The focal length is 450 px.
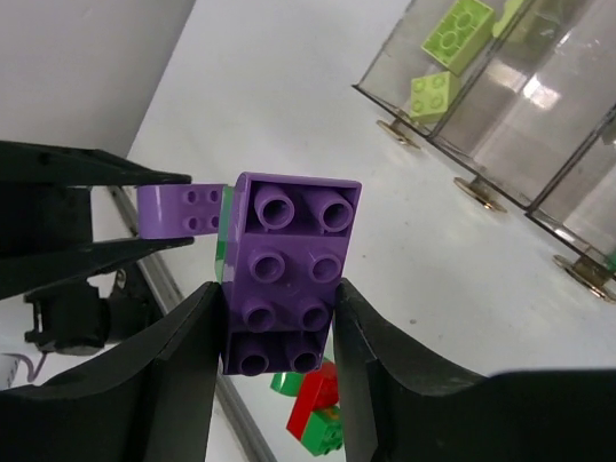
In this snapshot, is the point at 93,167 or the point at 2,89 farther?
the point at 2,89

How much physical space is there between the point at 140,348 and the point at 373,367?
46mm

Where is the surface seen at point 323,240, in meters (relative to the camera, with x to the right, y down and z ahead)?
(0.004, 0.003, 0.125)

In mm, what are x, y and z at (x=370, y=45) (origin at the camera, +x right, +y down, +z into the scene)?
(57, -171, 417)

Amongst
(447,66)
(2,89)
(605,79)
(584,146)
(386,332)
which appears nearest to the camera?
(386,332)

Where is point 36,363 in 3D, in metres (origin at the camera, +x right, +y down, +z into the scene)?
(-0.443, 0.215, 0.716)

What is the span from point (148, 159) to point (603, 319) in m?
0.600

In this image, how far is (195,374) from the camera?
0.331ft

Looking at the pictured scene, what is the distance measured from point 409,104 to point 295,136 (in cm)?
13.7

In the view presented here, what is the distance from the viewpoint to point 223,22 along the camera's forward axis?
579mm

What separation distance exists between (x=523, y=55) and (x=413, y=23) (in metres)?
0.080

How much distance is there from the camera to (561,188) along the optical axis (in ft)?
0.983

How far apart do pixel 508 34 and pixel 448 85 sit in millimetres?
67

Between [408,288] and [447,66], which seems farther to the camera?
[408,288]

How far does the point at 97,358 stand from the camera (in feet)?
0.278

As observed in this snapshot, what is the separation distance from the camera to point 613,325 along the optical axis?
27.4 centimetres

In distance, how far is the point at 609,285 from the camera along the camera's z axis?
277 mm

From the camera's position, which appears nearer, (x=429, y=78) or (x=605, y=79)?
(x=605, y=79)

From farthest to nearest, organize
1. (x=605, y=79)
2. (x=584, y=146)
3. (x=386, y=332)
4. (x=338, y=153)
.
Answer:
(x=338, y=153)
(x=605, y=79)
(x=584, y=146)
(x=386, y=332)

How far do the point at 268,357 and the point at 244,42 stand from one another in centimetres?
49.3

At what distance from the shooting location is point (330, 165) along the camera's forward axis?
43.4cm

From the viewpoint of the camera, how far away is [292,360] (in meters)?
0.135

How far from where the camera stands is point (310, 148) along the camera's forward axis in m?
0.454
